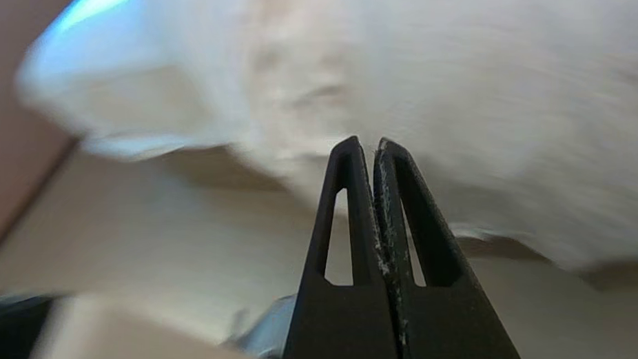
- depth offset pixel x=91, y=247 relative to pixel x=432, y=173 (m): 1.01
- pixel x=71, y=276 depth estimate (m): 1.54
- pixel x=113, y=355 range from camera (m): 0.31
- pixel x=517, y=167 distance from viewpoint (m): 0.50
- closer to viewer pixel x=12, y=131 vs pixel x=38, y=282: pixel x=38, y=282
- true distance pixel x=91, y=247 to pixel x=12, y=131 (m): 0.71
